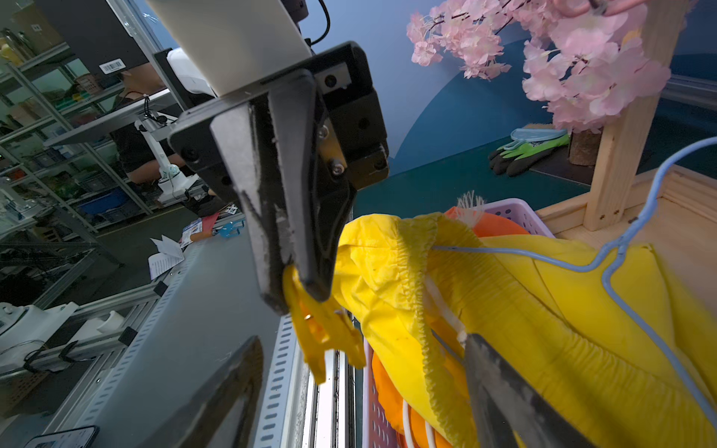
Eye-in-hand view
The in-plane displacement between the gripper axis and the blossom tree at pixel (x=596, y=72) amounts to 9 inches to the right and 4 inches up.
The remaining forward travel before the fingers are even with the blossom tree at pixel (x=596, y=72) is 8 inches.
